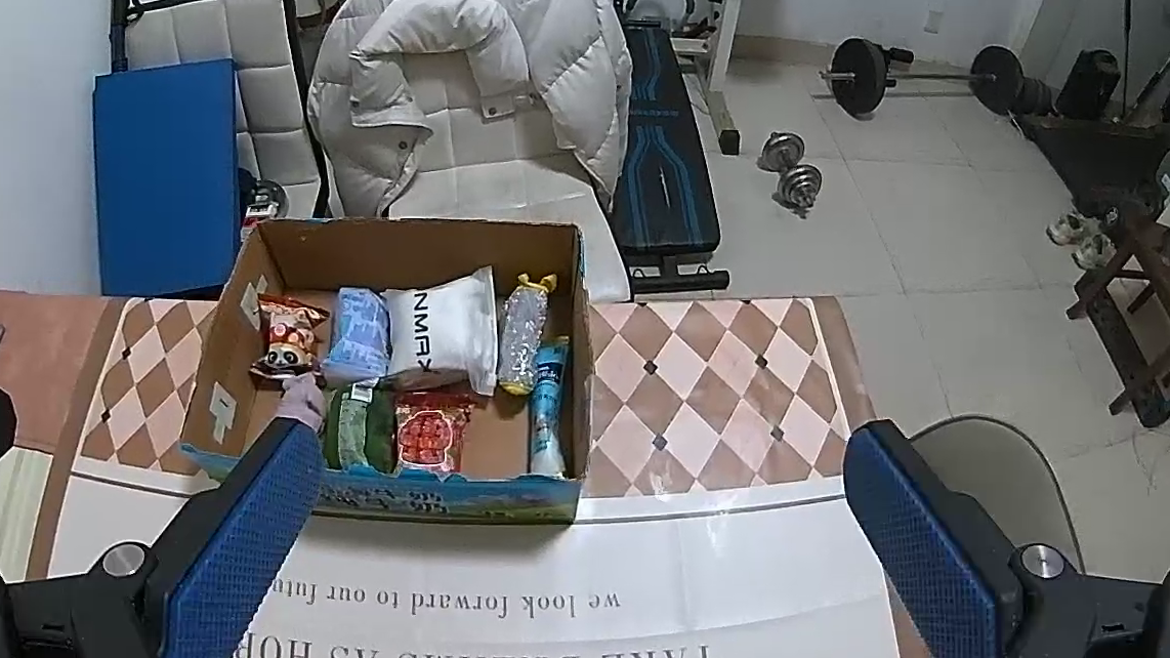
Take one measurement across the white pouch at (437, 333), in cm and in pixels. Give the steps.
Actual span ≈ 10.1 cm
Opposite edges: (390, 335), (497, 331)
Apparent span = sqrt((497 - 390)^2 + (335 - 331)^2) = 107 px
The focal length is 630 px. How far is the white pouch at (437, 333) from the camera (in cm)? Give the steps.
Depth = focal length * actual span / apparent span = 630 * 10.1 / 107 = 59.5 cm
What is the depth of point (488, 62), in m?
1.087
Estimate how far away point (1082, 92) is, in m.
2.246
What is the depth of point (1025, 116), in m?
2.241
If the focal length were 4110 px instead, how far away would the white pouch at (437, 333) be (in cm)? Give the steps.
Depth = focal length * actual span / apparent span = 4110 * 10.1 / 107 = 388.0 cm
